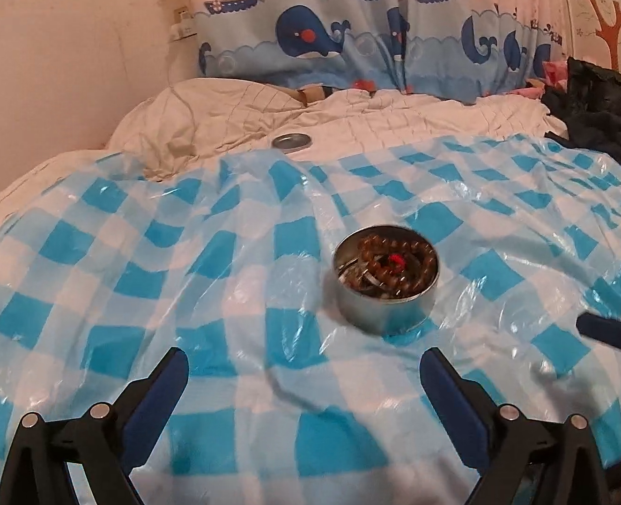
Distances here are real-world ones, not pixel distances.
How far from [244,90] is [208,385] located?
99.7 centimetres

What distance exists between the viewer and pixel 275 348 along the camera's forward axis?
8.91 inches

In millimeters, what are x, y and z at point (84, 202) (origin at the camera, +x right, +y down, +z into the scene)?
(-297, -72, 291)

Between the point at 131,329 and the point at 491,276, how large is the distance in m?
0.353

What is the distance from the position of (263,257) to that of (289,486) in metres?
0.211

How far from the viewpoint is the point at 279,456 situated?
14.8cm

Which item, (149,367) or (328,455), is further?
(149,367)

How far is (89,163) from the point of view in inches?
13.88

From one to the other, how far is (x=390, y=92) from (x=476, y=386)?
1.069 m

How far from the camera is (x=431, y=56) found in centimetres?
83.1

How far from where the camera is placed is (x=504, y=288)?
23.3cm

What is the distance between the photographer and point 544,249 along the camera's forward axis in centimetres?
23.8

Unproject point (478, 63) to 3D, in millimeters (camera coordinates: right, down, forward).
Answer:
(664, -756, 809)

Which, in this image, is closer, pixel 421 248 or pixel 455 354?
pixel 455 354

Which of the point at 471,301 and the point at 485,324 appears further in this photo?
the point at 471,301

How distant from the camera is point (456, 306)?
0.794 feet

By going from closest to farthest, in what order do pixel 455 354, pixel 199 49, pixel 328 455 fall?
pixel 328 455
pixel 455 354
pixel 199 49

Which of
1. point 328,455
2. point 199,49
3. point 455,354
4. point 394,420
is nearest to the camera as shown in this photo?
point 328,455

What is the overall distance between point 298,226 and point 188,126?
606mm

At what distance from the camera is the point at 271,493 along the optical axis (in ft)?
0.419

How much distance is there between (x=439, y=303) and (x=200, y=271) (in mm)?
239

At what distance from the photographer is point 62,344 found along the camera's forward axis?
172mm

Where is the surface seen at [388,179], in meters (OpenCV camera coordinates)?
(0.127, -0.120, 0.451)
